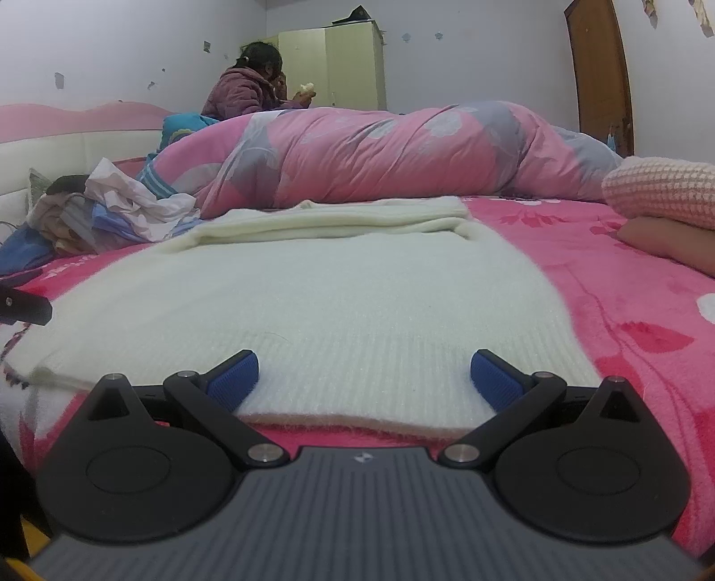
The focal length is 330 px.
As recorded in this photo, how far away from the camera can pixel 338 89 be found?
2.095m

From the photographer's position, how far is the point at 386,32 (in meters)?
2.195

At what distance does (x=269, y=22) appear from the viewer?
91.75 inches

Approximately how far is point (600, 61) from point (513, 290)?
2.459 metres

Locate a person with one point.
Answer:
(250, 85)

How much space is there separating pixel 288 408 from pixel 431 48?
111.96 inches

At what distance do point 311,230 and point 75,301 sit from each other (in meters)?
0.302

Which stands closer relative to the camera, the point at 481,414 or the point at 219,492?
the point at 219,492

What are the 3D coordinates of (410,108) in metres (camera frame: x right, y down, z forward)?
(0.372, -1.343, 2.397)

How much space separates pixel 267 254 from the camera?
0.315 m

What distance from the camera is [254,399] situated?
0.386 feet

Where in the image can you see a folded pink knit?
(662,197)

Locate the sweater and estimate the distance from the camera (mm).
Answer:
[335,304], 186 mm

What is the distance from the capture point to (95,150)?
1.021 metres

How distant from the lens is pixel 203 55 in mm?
1709

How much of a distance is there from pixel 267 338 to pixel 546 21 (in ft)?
10.253

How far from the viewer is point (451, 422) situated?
10.7cm

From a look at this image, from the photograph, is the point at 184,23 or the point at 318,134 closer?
the point at 318,134

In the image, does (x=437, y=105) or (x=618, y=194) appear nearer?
(x=618, y=194)

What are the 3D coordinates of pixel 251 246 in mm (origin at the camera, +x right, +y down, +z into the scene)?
(-130, -37, 373)
